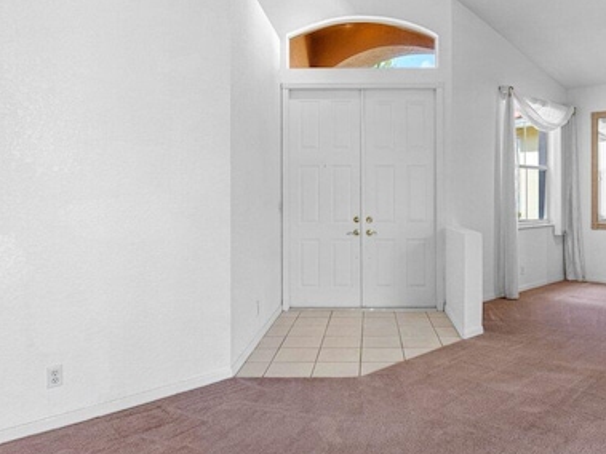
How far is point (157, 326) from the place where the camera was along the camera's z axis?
2.90m

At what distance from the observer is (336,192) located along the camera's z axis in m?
4.67

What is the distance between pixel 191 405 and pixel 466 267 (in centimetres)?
226

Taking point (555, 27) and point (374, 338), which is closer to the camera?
point (374, 338)

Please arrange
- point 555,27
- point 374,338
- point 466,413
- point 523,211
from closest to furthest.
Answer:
point 466,413
point 374,338
point 555,27
point 523,211

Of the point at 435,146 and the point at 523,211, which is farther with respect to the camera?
the point at 523,211

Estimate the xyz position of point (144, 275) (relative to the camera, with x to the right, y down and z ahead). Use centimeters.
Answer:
(-90, 28, 285)

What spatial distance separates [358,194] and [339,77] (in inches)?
46.6

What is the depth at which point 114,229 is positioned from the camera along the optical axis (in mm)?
2740

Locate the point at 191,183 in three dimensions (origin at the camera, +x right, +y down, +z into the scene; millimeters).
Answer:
(-672, -280, 2960)

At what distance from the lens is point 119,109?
2.72m

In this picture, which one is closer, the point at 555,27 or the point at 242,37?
the point at 242,37

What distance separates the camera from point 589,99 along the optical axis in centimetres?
569

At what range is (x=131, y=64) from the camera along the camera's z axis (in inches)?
108

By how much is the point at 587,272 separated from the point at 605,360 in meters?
3.26

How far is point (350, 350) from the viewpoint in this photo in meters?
3.54

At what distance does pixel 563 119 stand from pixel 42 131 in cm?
574

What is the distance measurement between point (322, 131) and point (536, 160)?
129 inches

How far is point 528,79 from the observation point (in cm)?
529

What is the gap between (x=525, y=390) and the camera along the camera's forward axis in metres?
2.69

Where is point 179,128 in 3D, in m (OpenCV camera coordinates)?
(-0.73, -0.61, 2.90)

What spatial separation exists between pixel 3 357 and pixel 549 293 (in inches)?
205

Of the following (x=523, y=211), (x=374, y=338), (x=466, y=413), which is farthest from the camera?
(x=523, y=211)
